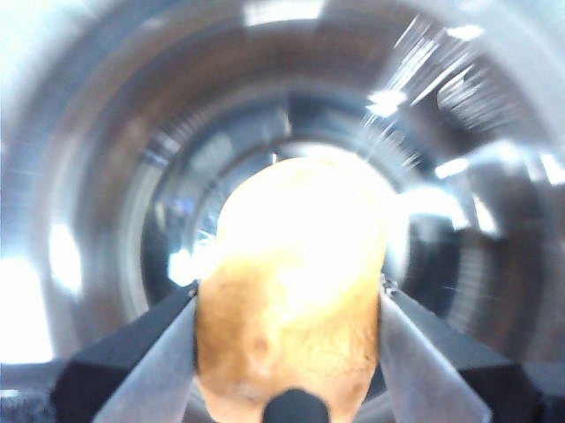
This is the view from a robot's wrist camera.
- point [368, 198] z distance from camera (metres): 0.115
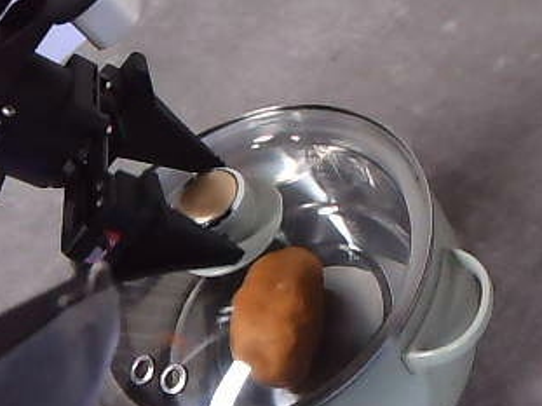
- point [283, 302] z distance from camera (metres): 0.503
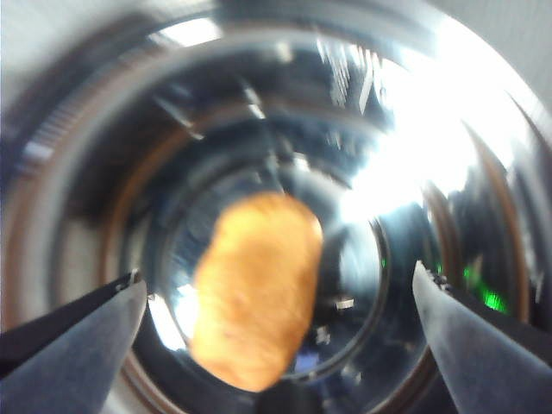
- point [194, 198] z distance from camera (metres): 0.240
